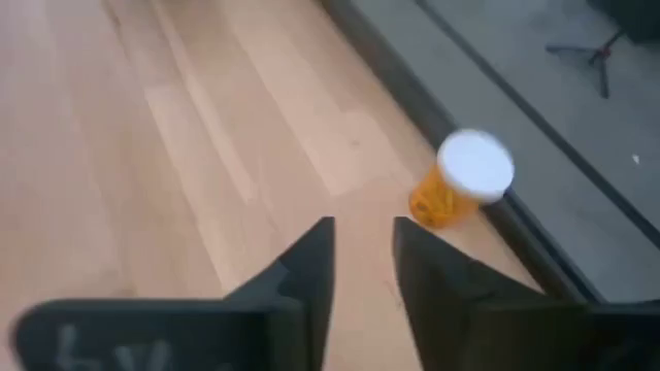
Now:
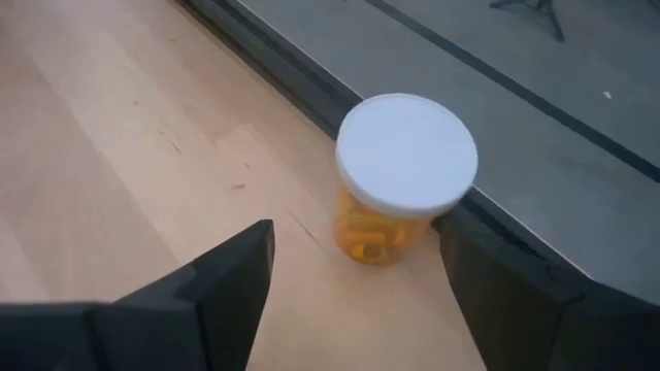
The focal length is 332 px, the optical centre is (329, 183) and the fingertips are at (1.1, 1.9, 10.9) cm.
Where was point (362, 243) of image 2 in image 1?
[426, 208]
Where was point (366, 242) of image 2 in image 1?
[430, 208]
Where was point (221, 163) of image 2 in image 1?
[347, 126]
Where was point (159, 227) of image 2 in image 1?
[308, 154]
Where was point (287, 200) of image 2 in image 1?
[387, 162]
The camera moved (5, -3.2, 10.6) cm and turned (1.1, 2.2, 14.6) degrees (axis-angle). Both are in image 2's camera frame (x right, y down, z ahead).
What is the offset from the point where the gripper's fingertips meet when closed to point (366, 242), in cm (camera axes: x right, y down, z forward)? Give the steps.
In image 1: (430, 208)
Lens distortion: small
Corrected for the turn = (430, 208) rotated by (-1.1, -2.2, -14.6) degrees = (420, 190)
Disparity in x = 420 - 366 = 54 px
Pixels from centre = 420 - 329 = 91 px
Depth = (focal length * move right - pixels from centre * move ahead) / disparity = (332 * 5 - 91 * 10.6) / 54 = (1660 - 964.6) / 54 = 695.4 / 54 = 12.9 cm
Right of the camera = (x - centre x) * depth / focal length = (366 - 329) * 12.9 / 332 = 1.4 cm
Down from the camera = (y - centre y) * depth / focal length = (242 - 183) * 12.9 / 332 = 2.3 cm
From the fingertips = (right, down, depth) - fingertips = (1.4, 2.3, 12.9) - (1.1, 1.9, 10.9) = (0.3, 0.4, 2.0) cm
Would the fingertips close on that exact spot? no
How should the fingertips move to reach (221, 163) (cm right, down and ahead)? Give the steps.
In image 1: (347, 126)
Lens distortion: small
Corrected for the turn = (347, 126) rotated by (-1.1, -2.2, -14.6) degrees = (320, 131)
Disparity in x = 320 - 221 = 99 px
Pixels from centre = 320 - 329 = -9 px
Depth = (focal length * move right - pixels from centre * move ahead) / disparity = (332 * 5 - (-9) * 10.6) / 99 = (1660 - (-95.4)) / 99 = 1755.4 / 99 = 17.7 cm
Right of the camera = (x - centre x) * depth / focal length = (221 - 329) * 17.7 / 332 = -5.8 cm
Down from the camera = (y - centre y) * depth / focal length = (163 - 183) * 17.7 / 332 = -1.1 cm
From the fingertips = (right, down, depth) - fingertips = (-5.8, -1.1, 17.7) - (1.1, 1.9, 10.9) = (-6.9, -3.0, 6.8) cm
Would the fingertips close on that exact spot? no
